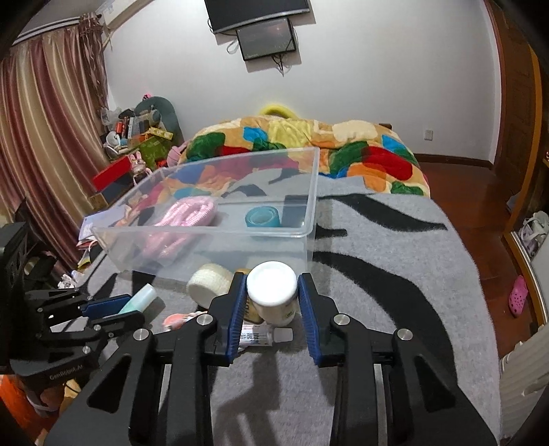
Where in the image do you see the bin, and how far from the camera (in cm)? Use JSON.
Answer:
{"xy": [308, 219], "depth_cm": 13.0}

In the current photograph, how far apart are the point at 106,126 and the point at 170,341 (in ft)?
7.662

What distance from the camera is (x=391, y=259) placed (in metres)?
0.172

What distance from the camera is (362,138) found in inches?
25.10

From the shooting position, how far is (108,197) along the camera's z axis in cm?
97.3

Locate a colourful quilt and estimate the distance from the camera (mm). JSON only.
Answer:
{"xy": [294, 133], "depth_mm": 761}

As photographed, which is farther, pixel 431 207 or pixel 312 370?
pixel 431 207

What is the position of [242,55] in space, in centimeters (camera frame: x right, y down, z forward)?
(-19.7, -125.7, 115.2)

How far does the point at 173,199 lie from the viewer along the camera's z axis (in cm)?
33.3

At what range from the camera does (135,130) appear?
1431mm

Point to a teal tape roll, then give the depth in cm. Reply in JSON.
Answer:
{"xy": [262, 218], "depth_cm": 23.9}

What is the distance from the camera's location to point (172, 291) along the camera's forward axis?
0.196m

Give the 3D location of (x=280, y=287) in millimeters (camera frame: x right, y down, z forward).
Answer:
(6, 32, 112)

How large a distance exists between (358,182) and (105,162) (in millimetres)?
2030

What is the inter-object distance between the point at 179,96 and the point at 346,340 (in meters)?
2.005

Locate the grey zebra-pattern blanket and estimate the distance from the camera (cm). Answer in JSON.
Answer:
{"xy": [394, 274], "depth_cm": 15.7}

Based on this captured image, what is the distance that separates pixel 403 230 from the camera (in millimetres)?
197

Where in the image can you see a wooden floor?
(480, 192)

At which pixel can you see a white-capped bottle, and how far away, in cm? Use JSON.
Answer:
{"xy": [272, 291], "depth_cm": 11.1}

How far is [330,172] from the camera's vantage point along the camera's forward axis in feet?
2.154

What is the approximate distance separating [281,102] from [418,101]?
1.129 meters

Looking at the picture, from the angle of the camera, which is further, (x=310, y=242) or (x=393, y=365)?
(x=310, y=242)

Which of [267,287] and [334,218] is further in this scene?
[334,218]
